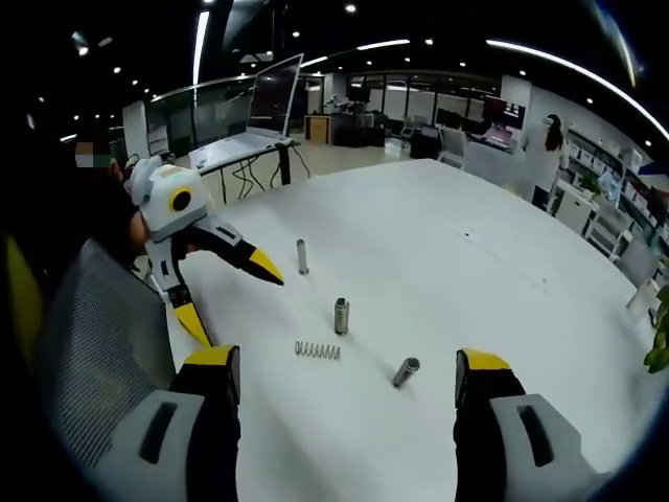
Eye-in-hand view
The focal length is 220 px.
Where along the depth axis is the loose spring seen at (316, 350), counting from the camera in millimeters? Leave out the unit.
241

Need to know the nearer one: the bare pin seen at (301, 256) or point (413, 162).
bare pin seen at (301, 256)

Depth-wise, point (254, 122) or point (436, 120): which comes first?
point (254, 122)

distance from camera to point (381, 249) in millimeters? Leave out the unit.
400

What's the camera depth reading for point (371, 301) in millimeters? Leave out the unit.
303

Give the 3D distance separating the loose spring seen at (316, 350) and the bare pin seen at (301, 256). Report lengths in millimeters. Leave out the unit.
141

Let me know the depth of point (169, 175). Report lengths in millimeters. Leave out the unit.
156

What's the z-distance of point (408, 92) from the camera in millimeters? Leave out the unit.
4673

